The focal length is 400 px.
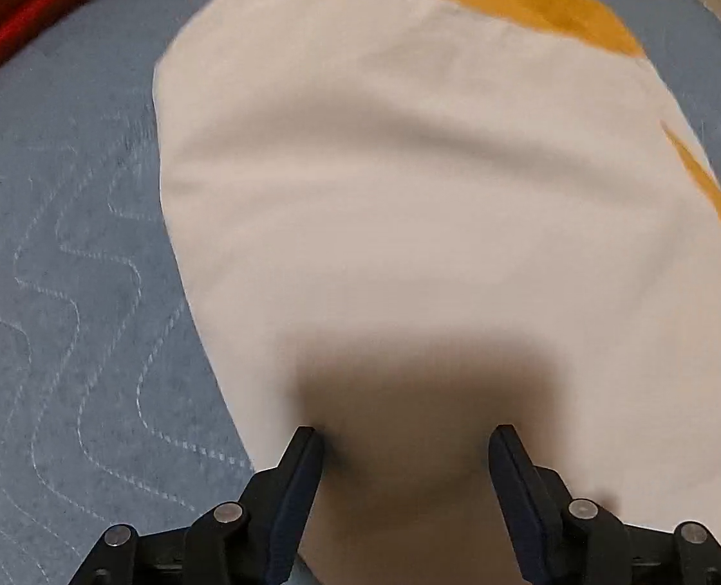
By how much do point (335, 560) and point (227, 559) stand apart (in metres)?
0.07

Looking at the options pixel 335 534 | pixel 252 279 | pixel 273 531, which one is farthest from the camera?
pixel 252 279

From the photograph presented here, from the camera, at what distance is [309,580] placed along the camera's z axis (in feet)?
0.35

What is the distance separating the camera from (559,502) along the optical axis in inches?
2.82

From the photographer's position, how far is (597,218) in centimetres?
13.7

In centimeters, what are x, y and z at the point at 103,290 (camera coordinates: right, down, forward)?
(-11.3, -0.3, 14.7)

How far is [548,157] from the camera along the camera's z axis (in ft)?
0.47

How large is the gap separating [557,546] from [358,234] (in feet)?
0.37

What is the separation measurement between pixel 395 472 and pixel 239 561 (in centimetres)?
6.7

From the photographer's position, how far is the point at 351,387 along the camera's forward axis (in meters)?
0.12

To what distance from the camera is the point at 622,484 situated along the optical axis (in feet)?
0.35

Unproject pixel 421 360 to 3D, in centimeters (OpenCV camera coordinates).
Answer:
(2.0, 2.2, 12.5)

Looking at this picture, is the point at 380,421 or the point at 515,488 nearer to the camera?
the point at 515,488

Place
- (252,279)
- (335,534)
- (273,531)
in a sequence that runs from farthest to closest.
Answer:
(252,279)
(335,534)
(273,531)

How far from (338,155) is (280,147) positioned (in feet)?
0.08

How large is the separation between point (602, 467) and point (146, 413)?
17.0cm

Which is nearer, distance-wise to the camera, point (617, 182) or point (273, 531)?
point (273, 531)

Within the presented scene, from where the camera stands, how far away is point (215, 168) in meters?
0.15

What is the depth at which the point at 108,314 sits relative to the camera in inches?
5.65

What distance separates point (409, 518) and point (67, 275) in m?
0.18

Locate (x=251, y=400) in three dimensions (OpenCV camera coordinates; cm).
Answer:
(-3.8, 3.6, 12.9)

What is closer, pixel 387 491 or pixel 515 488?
pixel 515 488

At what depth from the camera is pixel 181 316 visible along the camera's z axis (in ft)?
0.47
